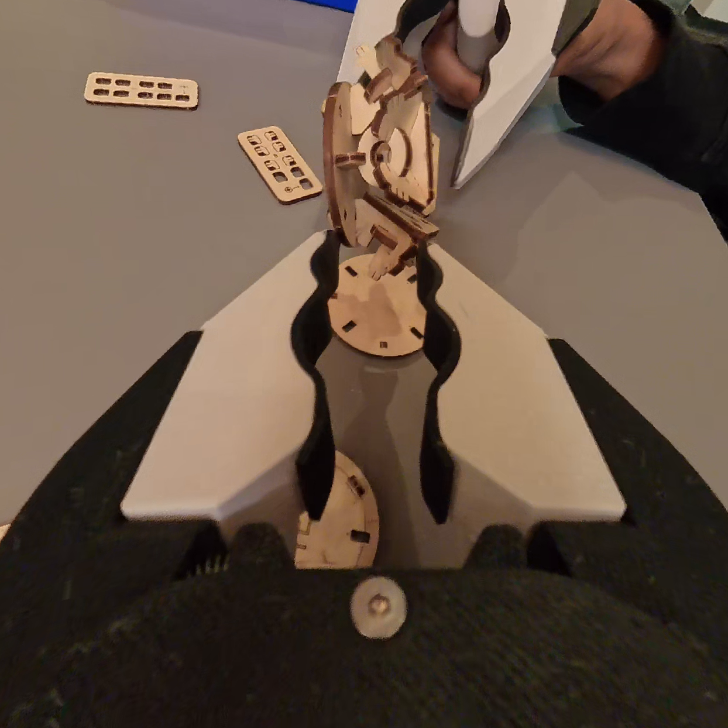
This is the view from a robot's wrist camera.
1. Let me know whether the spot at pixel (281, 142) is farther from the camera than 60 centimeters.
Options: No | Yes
No
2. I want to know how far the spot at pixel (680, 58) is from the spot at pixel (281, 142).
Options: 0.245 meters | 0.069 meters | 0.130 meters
0.245 meters
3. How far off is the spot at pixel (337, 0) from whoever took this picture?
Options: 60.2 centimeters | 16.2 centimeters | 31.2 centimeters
31.2 centimeters
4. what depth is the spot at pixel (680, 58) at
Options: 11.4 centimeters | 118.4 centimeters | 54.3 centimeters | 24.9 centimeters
24.9 centimeters
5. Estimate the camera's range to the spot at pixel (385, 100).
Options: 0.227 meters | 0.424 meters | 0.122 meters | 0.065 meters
0.122 meters
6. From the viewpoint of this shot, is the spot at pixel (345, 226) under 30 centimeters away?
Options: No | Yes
Yes
